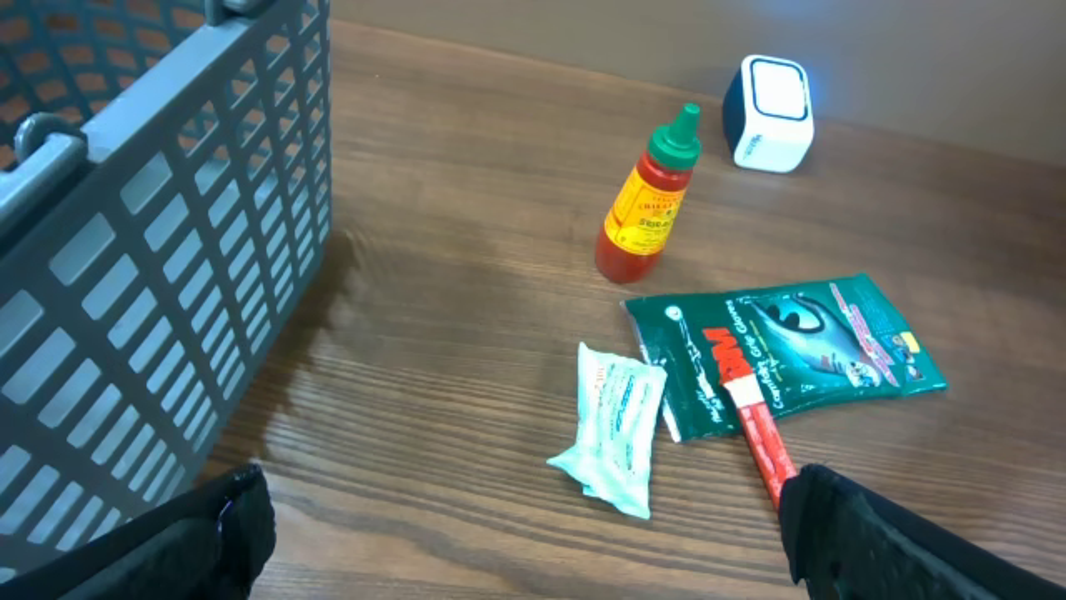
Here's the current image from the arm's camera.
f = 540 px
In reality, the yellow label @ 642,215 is 5 cm wide.
